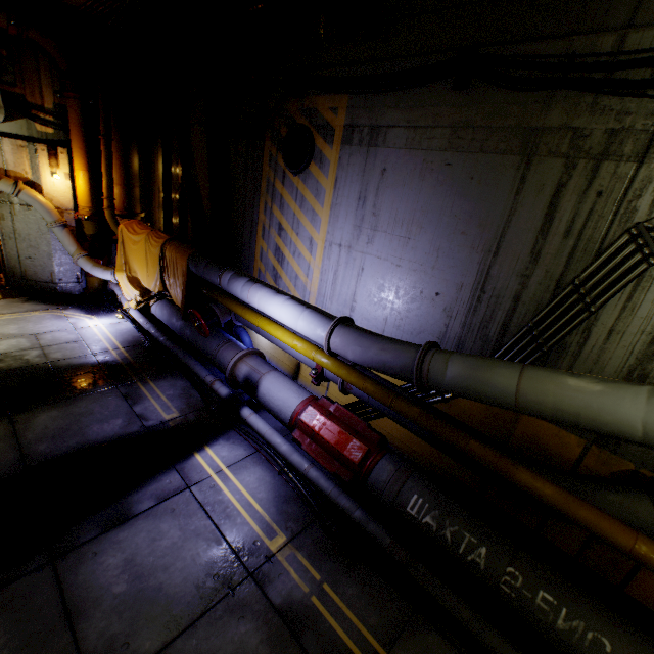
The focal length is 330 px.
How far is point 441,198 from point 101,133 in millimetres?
9120

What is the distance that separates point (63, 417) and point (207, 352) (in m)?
2.67

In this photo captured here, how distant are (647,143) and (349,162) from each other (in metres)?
3.65

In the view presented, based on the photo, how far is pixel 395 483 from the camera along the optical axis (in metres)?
4.41

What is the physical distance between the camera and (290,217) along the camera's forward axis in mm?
6570

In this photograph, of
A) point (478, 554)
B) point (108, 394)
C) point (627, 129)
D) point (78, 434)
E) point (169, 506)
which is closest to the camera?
point (627, 129)

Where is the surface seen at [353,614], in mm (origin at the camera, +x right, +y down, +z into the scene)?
(282, 3110, 3535)

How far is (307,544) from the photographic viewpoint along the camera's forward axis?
13.6 ft

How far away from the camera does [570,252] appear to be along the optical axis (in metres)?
3.66

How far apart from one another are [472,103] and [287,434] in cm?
568

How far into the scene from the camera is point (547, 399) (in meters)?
2.99

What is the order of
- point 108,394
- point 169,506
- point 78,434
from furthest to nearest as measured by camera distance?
1. point 108,394
2. point 78,434
3. point 169,506

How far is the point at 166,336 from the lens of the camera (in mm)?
7887

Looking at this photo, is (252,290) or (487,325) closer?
(487,325)

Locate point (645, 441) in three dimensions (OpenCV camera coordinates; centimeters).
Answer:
(255, 92, 262)

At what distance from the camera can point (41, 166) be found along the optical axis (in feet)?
27.8

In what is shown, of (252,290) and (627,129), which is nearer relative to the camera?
(627,129)

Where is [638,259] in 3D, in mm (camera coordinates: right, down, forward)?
(3093, -675, 3250)

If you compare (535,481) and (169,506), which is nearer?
(535,481)

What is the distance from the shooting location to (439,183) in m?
4.49

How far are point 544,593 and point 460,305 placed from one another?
10.9ft

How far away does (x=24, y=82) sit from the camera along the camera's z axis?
8.01 m

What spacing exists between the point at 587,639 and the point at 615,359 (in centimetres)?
274
